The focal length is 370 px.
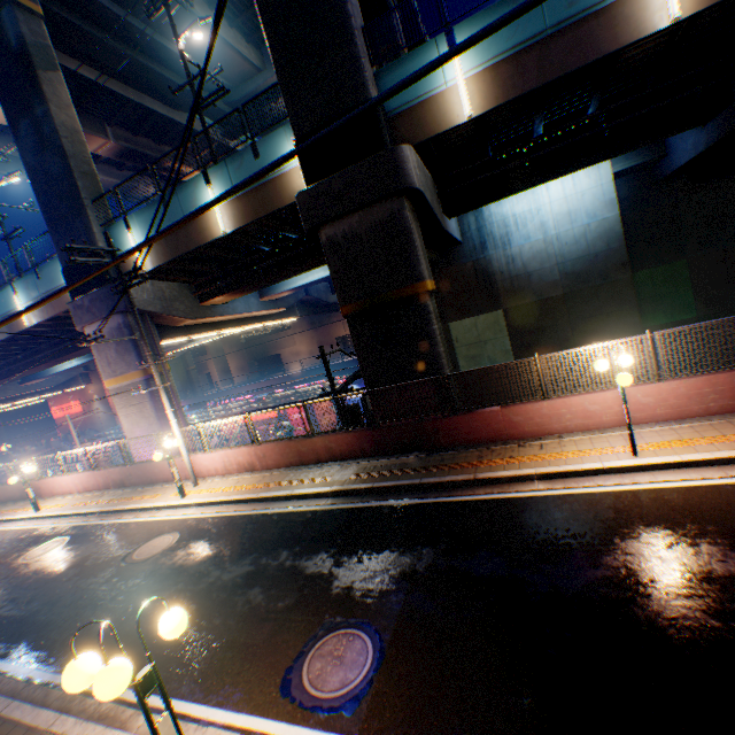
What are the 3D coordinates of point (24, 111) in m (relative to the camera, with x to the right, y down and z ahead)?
(-15.51, -11.56, 16.62)

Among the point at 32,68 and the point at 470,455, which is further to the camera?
the point at 32,68

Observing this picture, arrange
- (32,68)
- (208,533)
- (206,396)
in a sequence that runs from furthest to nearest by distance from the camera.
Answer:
1. (206,396)
2. (32,68)
3. (208,533)

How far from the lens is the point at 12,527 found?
16797 mm

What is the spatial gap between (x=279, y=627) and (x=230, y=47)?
32432 millimetres

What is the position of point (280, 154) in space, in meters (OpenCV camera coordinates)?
(-3.17, -7.79, 13.43)

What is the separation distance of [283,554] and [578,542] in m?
6.06

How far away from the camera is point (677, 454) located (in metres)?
7.57

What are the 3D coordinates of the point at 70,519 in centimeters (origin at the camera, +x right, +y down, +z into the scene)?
(-1248, 640, 1545)

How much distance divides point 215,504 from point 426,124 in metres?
14.2

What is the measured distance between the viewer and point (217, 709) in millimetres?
5086

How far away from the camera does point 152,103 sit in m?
28.5

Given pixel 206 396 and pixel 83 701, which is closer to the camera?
pixel 83 701

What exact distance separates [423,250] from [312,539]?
372 inches

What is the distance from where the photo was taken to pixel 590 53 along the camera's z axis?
32.1 feet

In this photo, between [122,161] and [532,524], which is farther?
[122,161]

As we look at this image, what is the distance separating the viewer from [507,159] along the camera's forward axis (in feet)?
45.7

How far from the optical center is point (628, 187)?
18812mm

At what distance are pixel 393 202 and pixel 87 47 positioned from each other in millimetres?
22482

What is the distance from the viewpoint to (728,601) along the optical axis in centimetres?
458

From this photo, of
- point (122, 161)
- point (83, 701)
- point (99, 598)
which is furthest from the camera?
point (122, 161)

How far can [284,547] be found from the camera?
28.5ft

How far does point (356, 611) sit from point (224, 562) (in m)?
4.23
